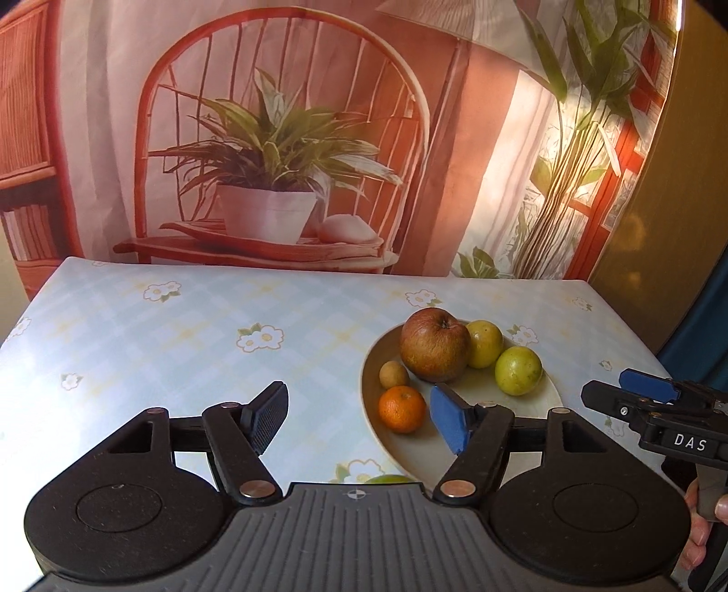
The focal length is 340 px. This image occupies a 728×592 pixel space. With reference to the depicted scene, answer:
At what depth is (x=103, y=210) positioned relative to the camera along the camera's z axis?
0.393 meters

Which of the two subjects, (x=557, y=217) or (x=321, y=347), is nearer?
(x=321, y=347)

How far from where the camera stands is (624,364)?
37.5 cm

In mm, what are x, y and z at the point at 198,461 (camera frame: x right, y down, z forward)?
(-111, 108, 204)

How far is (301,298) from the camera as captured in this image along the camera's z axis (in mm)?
370

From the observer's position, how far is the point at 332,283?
403 mm

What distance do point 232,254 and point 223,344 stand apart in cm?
23.3

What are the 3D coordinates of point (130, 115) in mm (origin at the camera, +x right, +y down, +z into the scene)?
(-295, -252, 320)

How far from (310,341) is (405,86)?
0.336 m

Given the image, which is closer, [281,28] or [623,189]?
[281,28]

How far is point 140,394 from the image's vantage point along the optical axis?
236 millimetres

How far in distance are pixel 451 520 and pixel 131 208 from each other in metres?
0.538

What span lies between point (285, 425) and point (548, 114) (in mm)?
564

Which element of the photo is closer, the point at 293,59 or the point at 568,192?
the point at 293,59

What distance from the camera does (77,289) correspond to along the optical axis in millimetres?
307

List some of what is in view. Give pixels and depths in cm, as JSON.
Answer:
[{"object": "yellow-green citrus", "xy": [484, 342], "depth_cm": 30.1}, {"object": "table", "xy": [182, 328], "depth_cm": 30.2}, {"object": "small bright orange mandarin", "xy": [401, 409], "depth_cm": 24.2}, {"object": "large russet-brown apple", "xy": [435, 344], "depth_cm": 27.2}, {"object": "tiny tan round fruit", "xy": [393, 374], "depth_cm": 27.2}]

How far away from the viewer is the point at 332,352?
1.039ft

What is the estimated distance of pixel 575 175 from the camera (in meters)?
0.489
